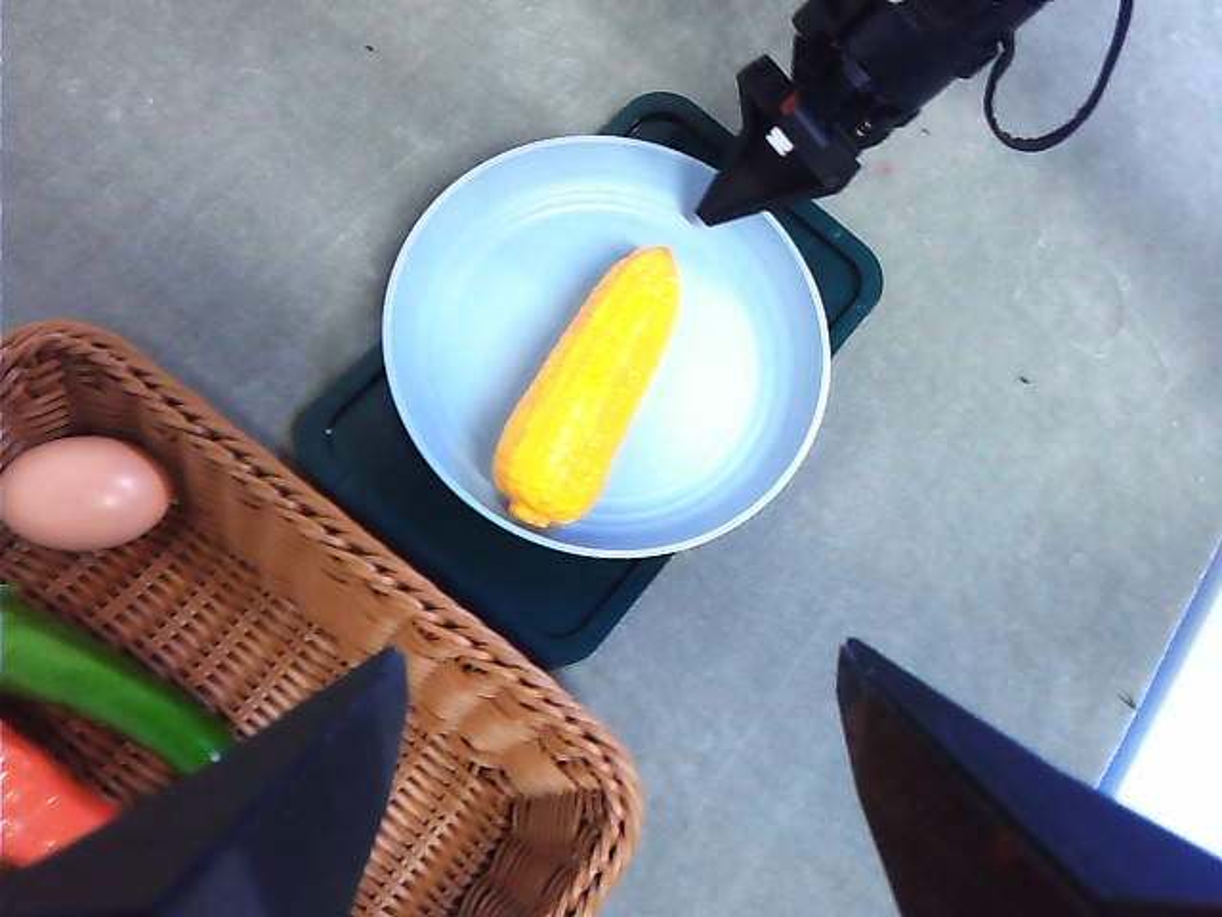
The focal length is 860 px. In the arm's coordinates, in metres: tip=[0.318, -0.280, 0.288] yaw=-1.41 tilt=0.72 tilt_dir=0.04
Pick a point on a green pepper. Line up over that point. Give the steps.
Green pepper: at (52, 663)
Spot straight below the gripper: (573, 735)
Gap right in the picture ≈ -0.185 m
Gap up in the picture ≈ 0.026 m
Picture right, in the arm's axes = (cos(yaw), sin(yaw)) = (cos(-1.41), sin(-1.41)) = (0.160, -0.987)
Picture up, in the arm's axes = (-sin(yaw), cos(yaw)) = (0.987, 0.160)
Move = gap right × picture right + gap up × picture up = -0.185 × (0.160, -0.987) + 0.026 × (0.987, 0.160) = (-0.004, 0.187) m
New position = tip + move = (0.318, -0.280) + (-0.004, 0.187) = (0.314, -0.093) m
Distance to move = √((-0.004)² + 0.187²) = 0.187 m
Lined up to begin with (within 0.02 m)? 0.187 ≥ 0.02, so no
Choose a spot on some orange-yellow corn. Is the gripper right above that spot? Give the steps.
Orange-yellow corn: at (569, 421)
Spot straight below the gripper: (573, 735)
Gap right in the picture ≈ -0.003 m
Gap up in the picture ≈ 0.127 m
Picture right, in the arm's axes = (cos(yaw), sin(yaw)) = (cos(-1.41), sin(-1.41)) = (0.160, -0.987)
Picture up, in the arm's axes = (-sin(yaw), cos(yaw)) = (0.987, 0.160)
Move = gap right × picture right + gap up × picture up = -0.003 × (0.160, -0.987) + 0.127 × (0.987, 0.160) = (0.125, 0.023) m
New position = tip + move = (0.318, -0.280) + (0.125, 0.023) = (0.443, -0.257) m
Distance to move = √(0.125² + 0.023²) = 0.127 m
Lined up (within 0.02 m)? 0.127 ≥ 0.02, so no
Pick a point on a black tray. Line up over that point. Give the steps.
Black tray: at (554, 600)
Spot straight below the gripper: (573, 735)
Gap right in the picture ≈ -0.007 m
Gap up in the picture ≈ 0.059 m
Picture right, in the arm's axes = (cos(yaw), sin(yaw)) = (cos(-1.41), sin(-1.41)) = (0.160, -0.987)
Picture up, in the arm's axes = (-sin(yaw), cos(yaw)) = (0.987, 0.160)
Move = gap right × picture right + gap up × picture up = -0.007 × (0.160, -0.987) + 0.059 × (0.987, 0.160) = (0.057, 0.016) m
New position = tip + move = (0.318, -0.280) + (0.057, 0.016) = (0.375, -0.264) m
Distance to move = √(0.057² + 0.016²) = 0.059 m
Lined up to begin with (within 0.02 m)? 0.059 ≥ 0.02, so no
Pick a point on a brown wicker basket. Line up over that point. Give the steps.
Brown wicker basket: at (256, 593)
Spot straight below the gripper: (573, 735)
Gap right in the picture ≈ -0.129 m
Gap up in the picture ≈ 0.059 m
Picture right, in the arm's axes = (cos(yaw), sin(yaw)) = (cos(-1.41), sin(-1.41)) = (0.160, -0.987)
Picture up, in the arm's axes = (-sin(yaw), cos(yaw)) = (0.987, 0.160)
Move = gap right × picture right + gap up × picture up = -0.129 × (0.160, -0.987) + 0.059 × (0.987, 0.160) = (0.038, 0.137) m
New position = tip + move = (0.318, -0.280) + (0.038, 0.137) = (0.356, -0.143) m
Distance to move = √(0.038² + 0.137²) = 0.142 m
Lined up to begin with (within 0.02 m)? 0.142 ≥ 0.02, so no
